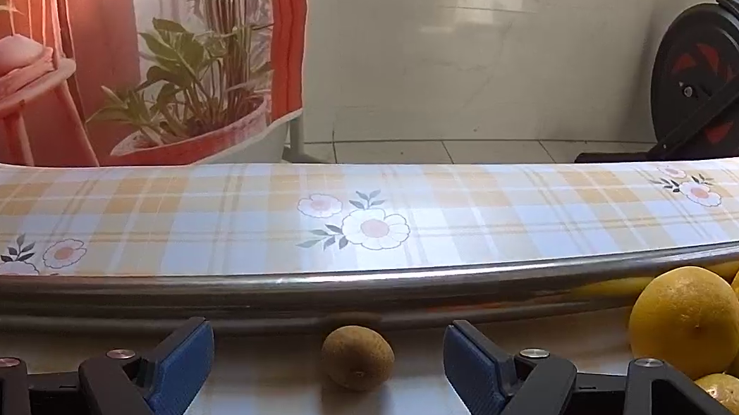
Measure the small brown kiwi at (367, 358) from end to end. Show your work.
True size: about 2.8 cm
Opposite edges: (321, 358), (393, 358)
Apparent size = 393 - 321 = 72 px
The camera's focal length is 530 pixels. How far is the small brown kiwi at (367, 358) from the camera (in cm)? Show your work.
Depth = focal length * true size / apparent size = 530 * 2.8 / 72 = 20.6 cm
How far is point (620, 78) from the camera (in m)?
1.340
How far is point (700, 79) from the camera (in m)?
1.029
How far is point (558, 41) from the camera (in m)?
1.287
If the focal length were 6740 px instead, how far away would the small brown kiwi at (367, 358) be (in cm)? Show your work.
Depth = focal length * true size / apparent size = 6740 * 2.8 / 72 = 262.1 cm
